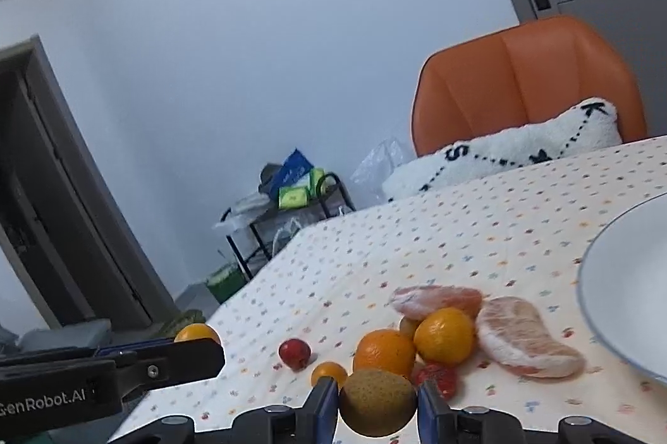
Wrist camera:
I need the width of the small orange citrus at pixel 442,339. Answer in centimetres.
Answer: 3.6 cm
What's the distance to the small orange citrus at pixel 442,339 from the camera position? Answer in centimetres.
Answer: 27.9 cm
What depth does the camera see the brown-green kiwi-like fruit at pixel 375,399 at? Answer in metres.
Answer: 0.131 m
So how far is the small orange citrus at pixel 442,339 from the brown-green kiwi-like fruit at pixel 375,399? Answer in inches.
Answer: 6.0 in
